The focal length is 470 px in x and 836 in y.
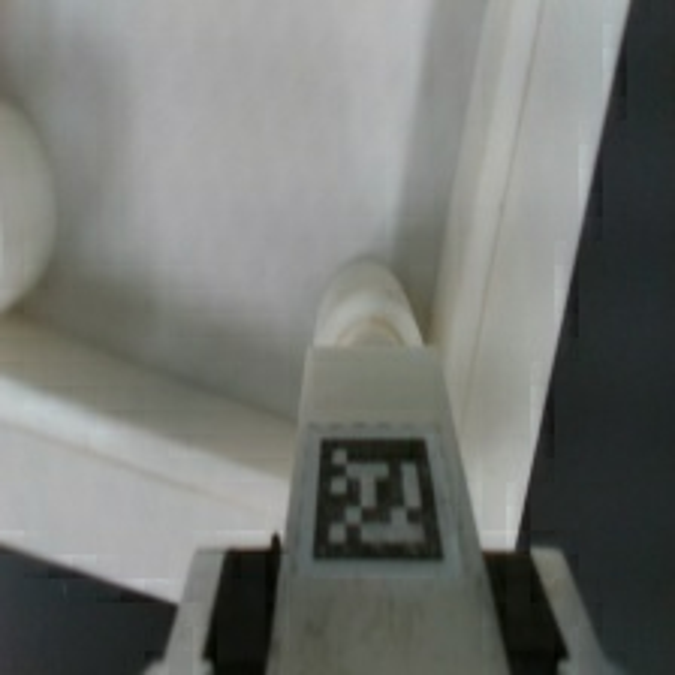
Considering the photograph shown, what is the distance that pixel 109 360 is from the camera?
5.96 inches

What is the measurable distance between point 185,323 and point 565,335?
0.404 feet

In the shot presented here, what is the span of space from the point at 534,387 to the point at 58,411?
12.9cm

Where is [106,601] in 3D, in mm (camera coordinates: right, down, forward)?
(-83, 53, 168)

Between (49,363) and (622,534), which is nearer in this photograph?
(49,363)

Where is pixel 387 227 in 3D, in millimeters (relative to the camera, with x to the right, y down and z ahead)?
(14, -18, 148)

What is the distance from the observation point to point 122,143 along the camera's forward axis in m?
0.14

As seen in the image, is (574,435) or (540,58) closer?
(540,58)

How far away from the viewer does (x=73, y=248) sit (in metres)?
0.15

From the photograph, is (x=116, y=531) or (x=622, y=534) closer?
(x=116, y=531)

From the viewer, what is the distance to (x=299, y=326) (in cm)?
15.3

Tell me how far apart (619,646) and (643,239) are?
0.08 meters

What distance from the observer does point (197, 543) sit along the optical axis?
136 millimetres

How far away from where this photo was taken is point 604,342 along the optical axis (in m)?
0.16

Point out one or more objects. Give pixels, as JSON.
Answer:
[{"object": "small white plastic leg block", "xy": [378, 423]}]

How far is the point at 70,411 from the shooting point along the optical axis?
13.1 centimetres

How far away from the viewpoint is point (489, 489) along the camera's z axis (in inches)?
5.23

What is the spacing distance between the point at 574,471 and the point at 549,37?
8.8cm
